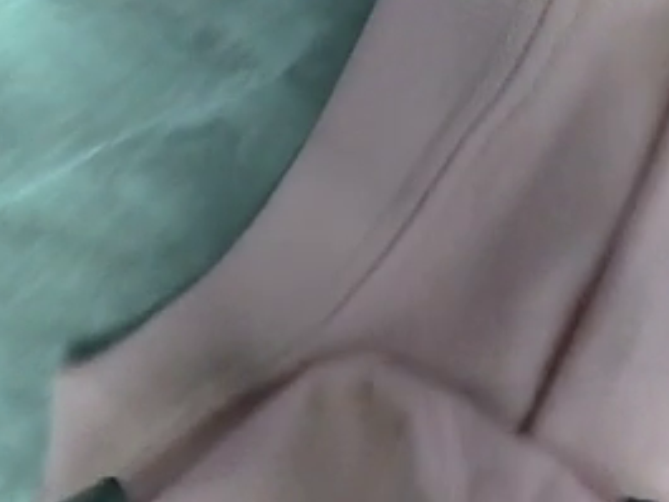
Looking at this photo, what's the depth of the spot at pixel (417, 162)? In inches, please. 6.4 inches
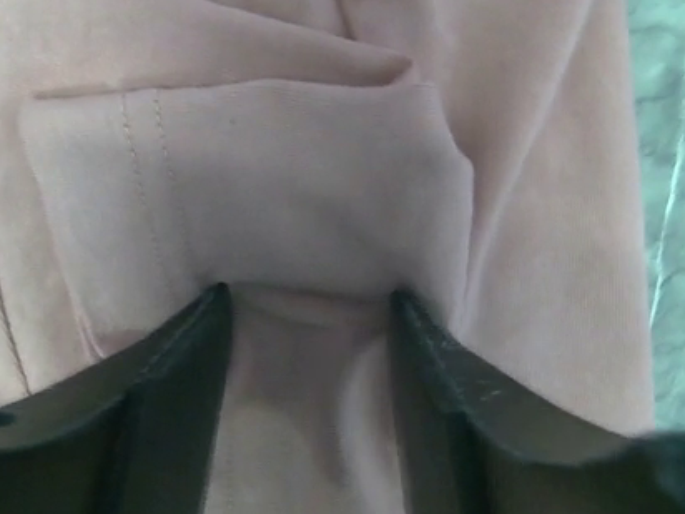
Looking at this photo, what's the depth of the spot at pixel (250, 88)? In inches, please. 5.2 inches
